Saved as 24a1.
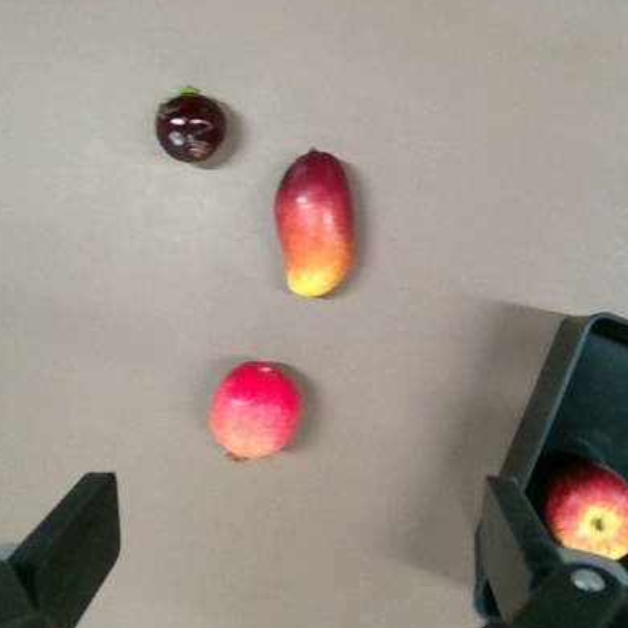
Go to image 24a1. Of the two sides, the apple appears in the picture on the right.
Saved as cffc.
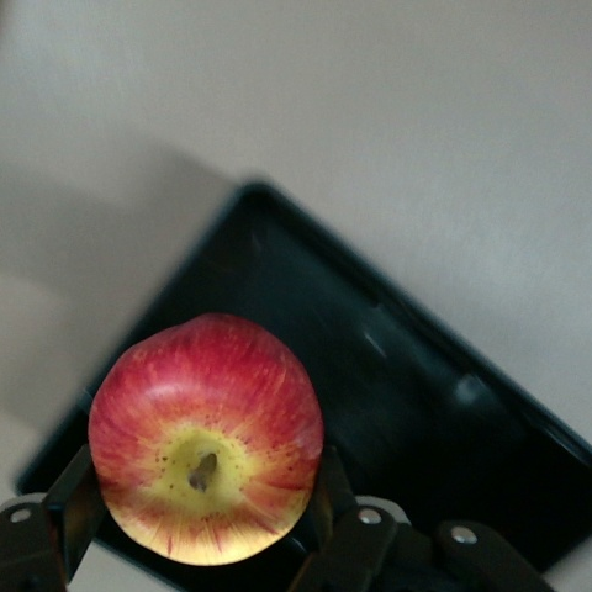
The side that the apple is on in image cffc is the left.
